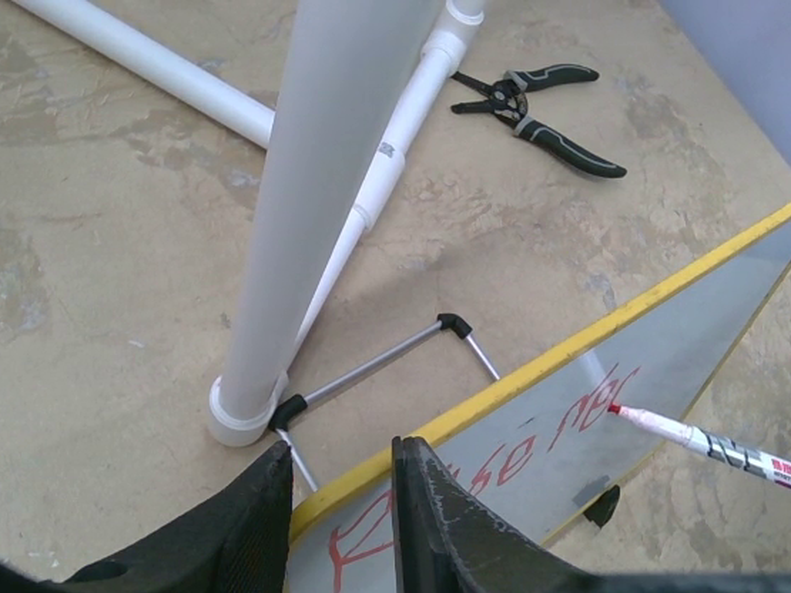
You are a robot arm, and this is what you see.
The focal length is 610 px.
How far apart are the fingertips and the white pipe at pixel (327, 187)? roughly 63 millimetres
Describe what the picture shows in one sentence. A black gripper is in front of a yellow-edged whiteboard with red writing and a red-tipped marker against it, with white pipes and a black-handled hand tool on a worn beige floor behind.
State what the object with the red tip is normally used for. Writing or drawing
